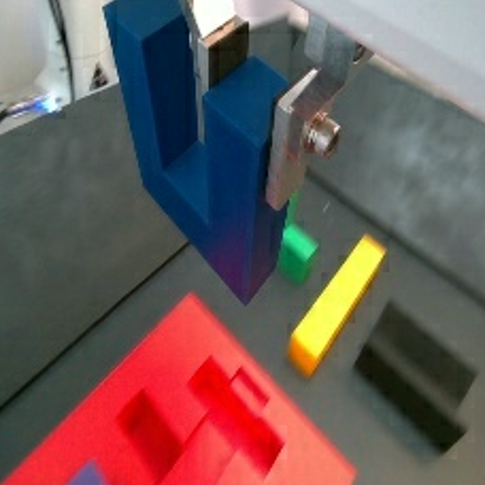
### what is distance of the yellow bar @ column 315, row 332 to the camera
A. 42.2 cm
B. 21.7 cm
A

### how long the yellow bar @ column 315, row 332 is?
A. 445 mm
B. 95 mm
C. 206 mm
C

